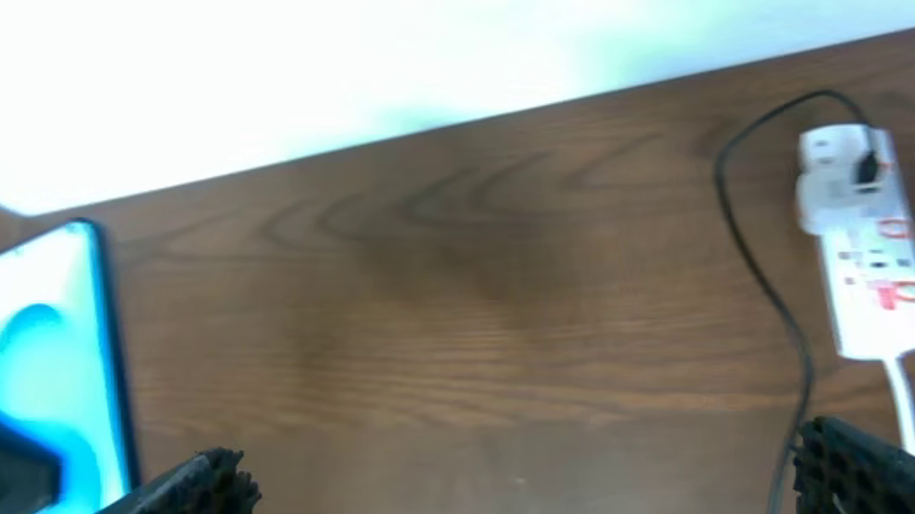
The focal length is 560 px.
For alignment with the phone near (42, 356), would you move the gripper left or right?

left

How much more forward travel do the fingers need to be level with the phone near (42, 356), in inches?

roughly 4.4 inches

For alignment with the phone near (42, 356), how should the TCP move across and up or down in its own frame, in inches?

left by 7.1 inches and down by 1.9 inches

